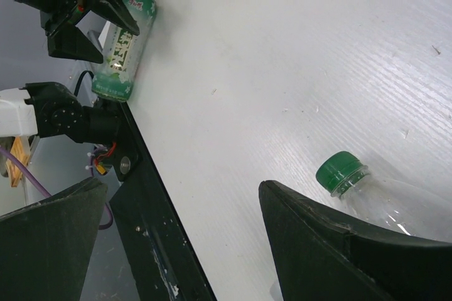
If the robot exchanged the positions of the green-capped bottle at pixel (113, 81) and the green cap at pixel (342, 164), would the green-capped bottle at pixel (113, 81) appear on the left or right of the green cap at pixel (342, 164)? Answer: right
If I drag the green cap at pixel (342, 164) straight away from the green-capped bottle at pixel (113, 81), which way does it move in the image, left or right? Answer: right
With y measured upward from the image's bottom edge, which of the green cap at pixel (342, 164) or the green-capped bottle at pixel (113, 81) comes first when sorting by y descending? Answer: the green-capped bottle
